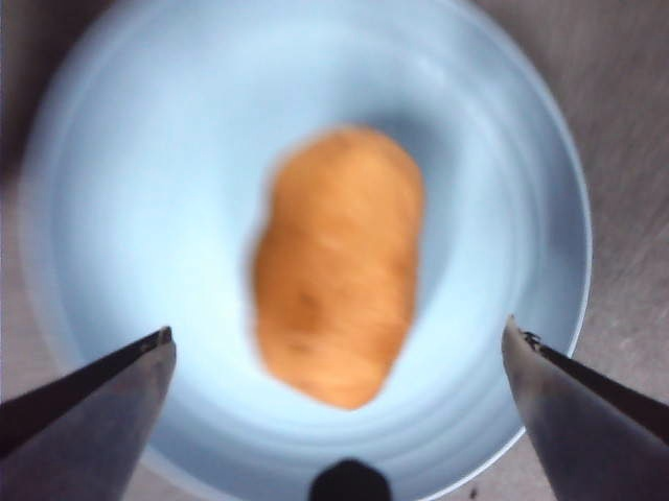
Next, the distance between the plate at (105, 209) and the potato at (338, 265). approximately 10.5 centimeters
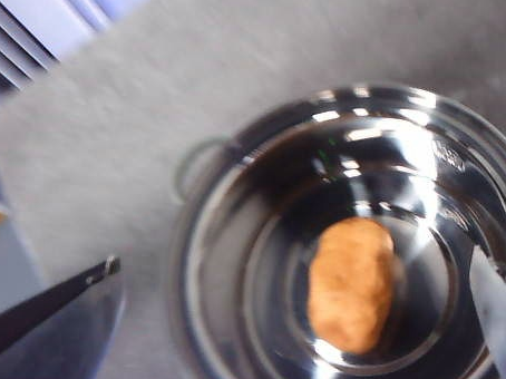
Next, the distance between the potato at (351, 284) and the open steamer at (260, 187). approximately 10.9 centimeters
